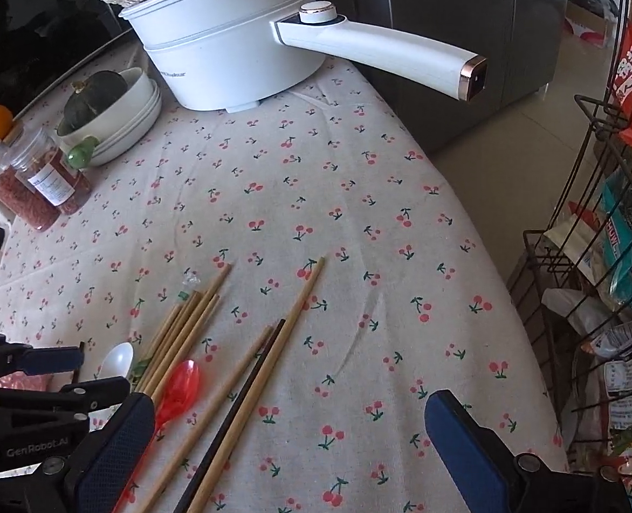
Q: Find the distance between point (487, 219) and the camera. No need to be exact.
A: 59 centimeters
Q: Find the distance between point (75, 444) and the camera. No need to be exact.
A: 10 centimeters
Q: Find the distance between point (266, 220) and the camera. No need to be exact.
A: 28 centimeters
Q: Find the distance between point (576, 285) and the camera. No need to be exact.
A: 26 centimeters
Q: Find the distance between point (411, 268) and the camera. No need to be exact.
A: 23 centimeters
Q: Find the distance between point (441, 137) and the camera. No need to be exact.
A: 64 centimeters
